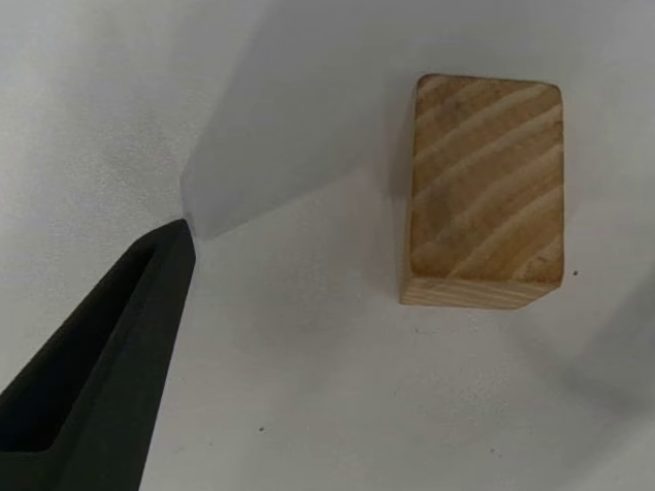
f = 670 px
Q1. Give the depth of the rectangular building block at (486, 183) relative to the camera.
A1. approximately 0.107 meters

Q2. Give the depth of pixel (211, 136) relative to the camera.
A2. approximately 0.124 meters

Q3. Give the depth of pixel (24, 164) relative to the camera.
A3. approximately 0.131 meters

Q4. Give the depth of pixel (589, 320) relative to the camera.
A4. approximately 0.136 meters

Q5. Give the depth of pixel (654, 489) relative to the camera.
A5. approximately 0.163 meters

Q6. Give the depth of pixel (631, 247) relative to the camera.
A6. approximately 0.126 meters

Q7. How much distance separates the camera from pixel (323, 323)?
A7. approximately 0.144 meters

